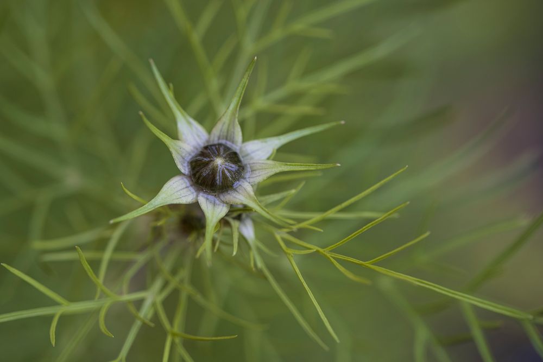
need width of the star-shaped flower bud
[meters] Answer in JSON. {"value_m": 0.03}
What depth does the camera see the star-shaped flower bud at? [meters] Answer in JSON. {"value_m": 0.11}
